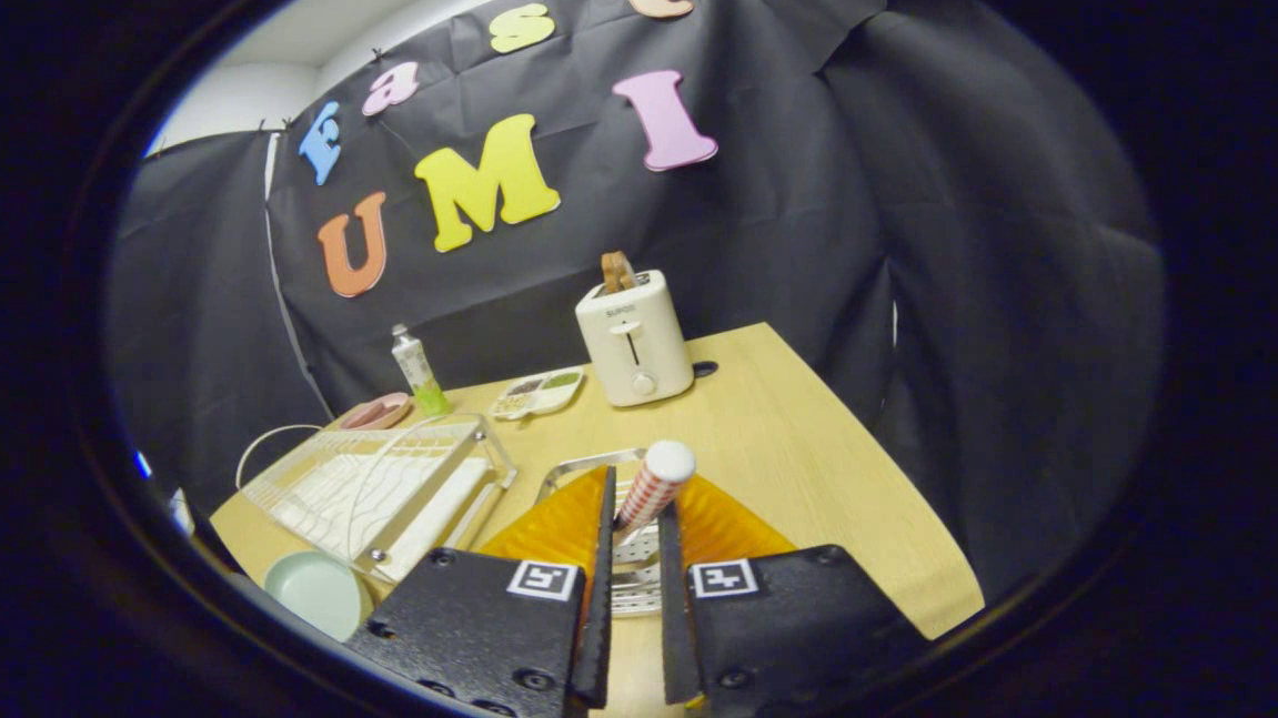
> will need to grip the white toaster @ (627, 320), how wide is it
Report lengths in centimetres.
11.8 centimetres
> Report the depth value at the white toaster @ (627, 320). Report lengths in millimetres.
425 millimetres
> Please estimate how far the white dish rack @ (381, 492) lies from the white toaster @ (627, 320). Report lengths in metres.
0.440 metres
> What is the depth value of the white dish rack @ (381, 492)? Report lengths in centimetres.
33.4 centimetres
